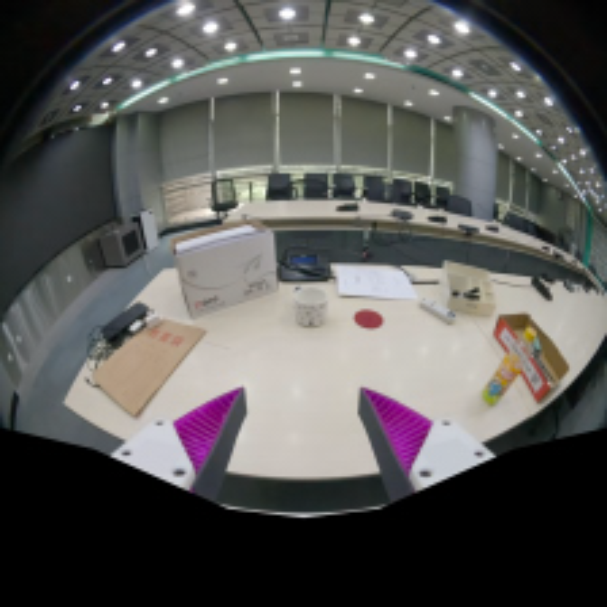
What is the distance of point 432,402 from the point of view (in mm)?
437

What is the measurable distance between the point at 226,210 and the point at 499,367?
15.656 ft

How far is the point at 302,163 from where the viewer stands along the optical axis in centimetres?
466.1

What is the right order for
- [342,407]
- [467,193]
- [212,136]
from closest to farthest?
[342,407] < [467,193] < [212,136]

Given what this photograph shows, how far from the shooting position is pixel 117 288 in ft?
8.272

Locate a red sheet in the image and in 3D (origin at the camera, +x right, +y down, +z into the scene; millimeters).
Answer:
(369, 318), at (202, 47, 704)

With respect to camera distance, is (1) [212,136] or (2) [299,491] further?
(1) [212,136]

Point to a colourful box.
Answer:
(527, 353)

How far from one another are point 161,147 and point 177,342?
17.995 feet

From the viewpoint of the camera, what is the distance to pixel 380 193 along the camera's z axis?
15.175 ft

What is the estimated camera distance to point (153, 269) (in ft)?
9.672

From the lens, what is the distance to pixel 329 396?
18.78 inches

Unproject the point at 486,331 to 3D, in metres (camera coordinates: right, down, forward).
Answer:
(0.617, 0.098, 0.617)

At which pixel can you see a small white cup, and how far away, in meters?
(310, 310), 0.636 meters

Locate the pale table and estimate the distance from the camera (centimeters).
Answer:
(299, 367), 54.9 centimeters

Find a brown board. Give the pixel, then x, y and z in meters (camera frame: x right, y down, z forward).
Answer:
(150, 361), at (-0.420, 0.161, 0.534)

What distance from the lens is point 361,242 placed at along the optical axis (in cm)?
224.6

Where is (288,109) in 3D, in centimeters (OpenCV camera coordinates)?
(-33.3, -421.8, 385.7)

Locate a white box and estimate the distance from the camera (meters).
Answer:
(226, 266), 0.684 meters

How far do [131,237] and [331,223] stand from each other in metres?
3.415

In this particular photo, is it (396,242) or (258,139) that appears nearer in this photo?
(396,242)

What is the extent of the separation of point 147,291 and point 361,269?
932 mm

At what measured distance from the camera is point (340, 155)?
4.663 meters
